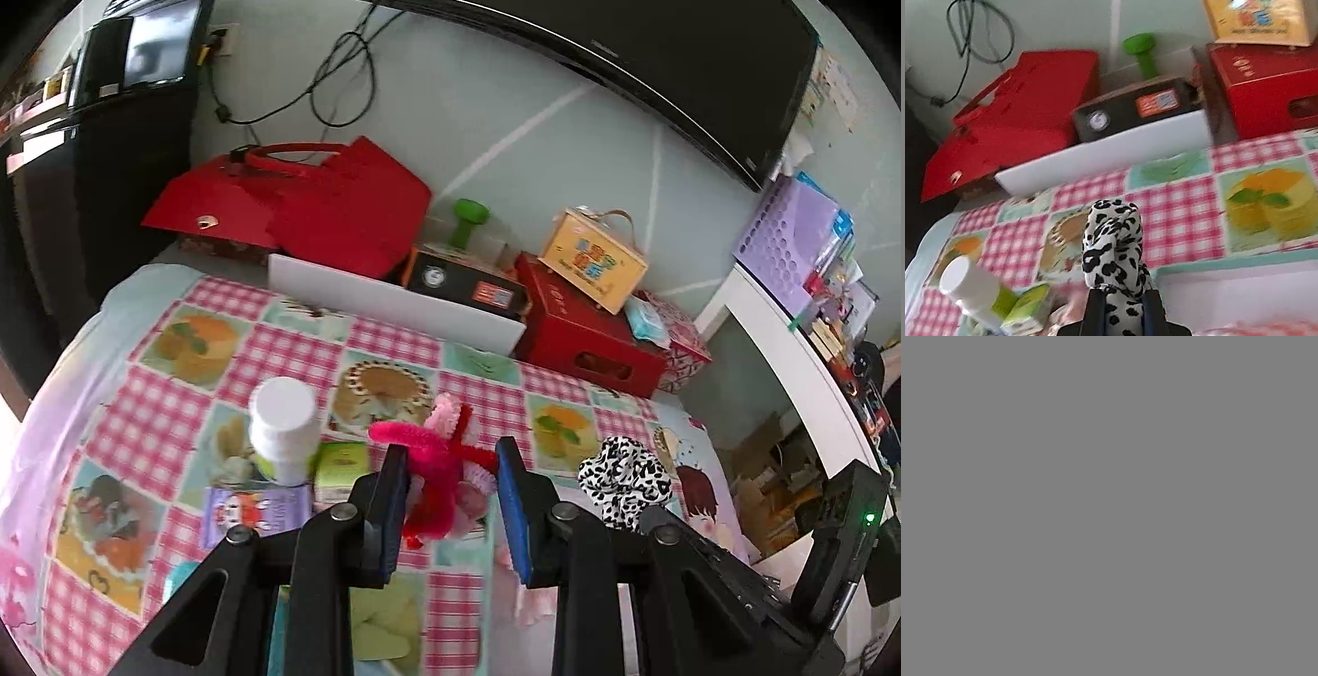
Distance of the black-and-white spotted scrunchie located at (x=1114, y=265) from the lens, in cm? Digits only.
12.1
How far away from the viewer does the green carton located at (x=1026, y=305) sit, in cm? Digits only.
30.6
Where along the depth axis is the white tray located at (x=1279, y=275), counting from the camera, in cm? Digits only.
24.7
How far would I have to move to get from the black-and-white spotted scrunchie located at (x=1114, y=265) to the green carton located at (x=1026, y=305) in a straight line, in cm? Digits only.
23.3
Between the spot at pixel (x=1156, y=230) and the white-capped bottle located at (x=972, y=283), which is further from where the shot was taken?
spot at pixel (x=1156, y=230)
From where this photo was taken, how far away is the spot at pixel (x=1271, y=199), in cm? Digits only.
31.8
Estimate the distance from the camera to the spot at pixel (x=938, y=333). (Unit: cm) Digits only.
37.6
